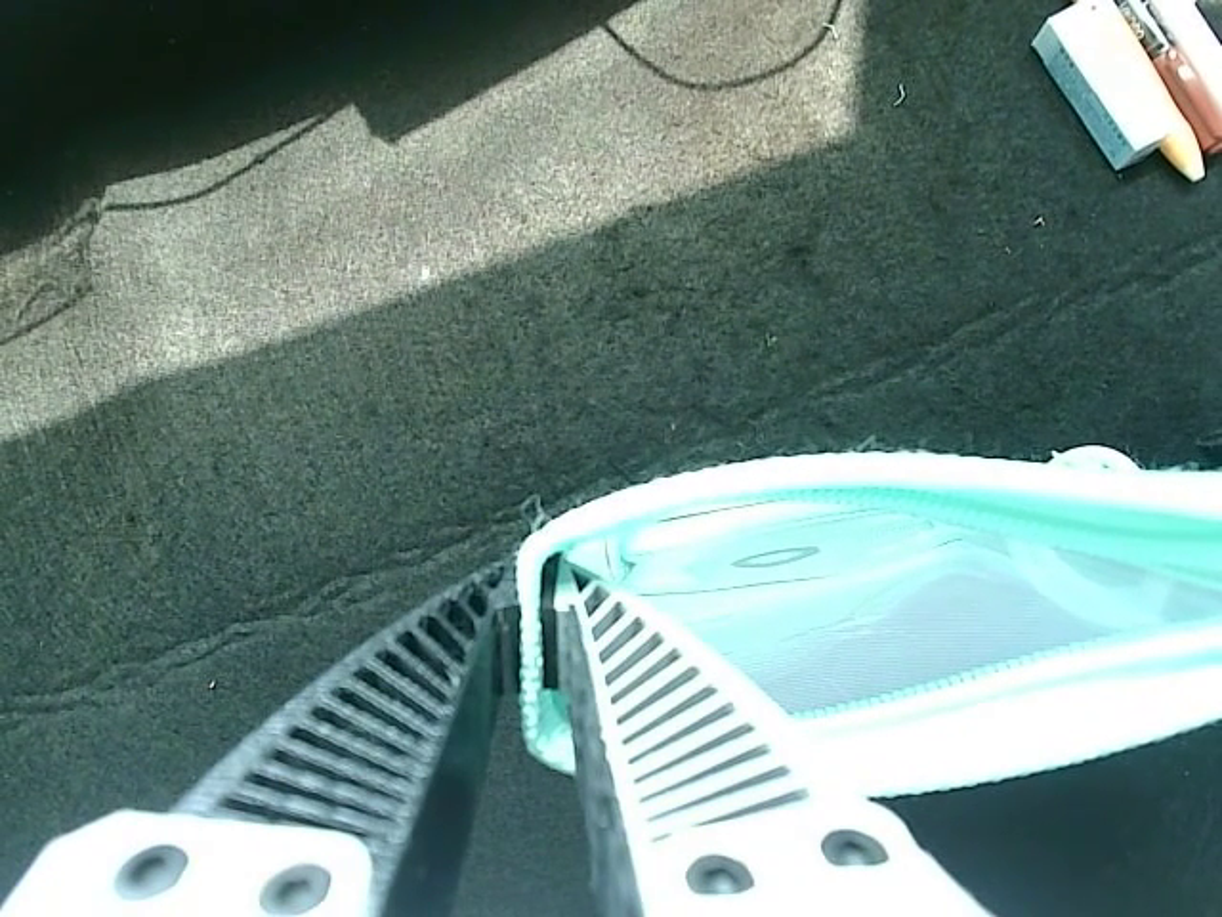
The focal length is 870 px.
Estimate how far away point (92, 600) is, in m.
0.29
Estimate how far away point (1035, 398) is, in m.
0.27
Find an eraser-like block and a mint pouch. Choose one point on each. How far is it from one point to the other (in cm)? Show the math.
Eraser-like block: at (1114, 90), depth ≈ 25.8 cm
Mint pouch: at (969, 639), depth ≈ 16.9 cm
Offset across the image ≈ 16.4 cm
Depth offset = 25.8 - 16.9 = 8.9 cm
Total distance = sqrt(offset across the image^2 + depth offset^2) = sqrt(16.4^2 + 8.9^2) = 18.7 cm
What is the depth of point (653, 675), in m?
0.11
